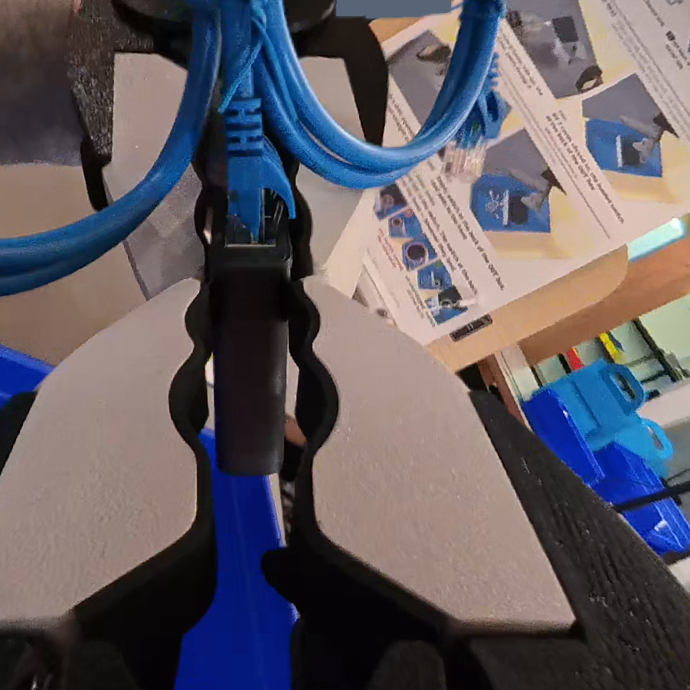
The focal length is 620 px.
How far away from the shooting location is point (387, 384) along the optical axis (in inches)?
3.87

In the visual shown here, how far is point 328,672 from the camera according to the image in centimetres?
29.1

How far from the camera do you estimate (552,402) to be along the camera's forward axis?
1.977 meters

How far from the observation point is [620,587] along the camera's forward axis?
0.073m

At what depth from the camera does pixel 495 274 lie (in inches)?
23.47

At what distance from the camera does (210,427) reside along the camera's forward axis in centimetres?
37.6

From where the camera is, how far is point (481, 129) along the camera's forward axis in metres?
0.577
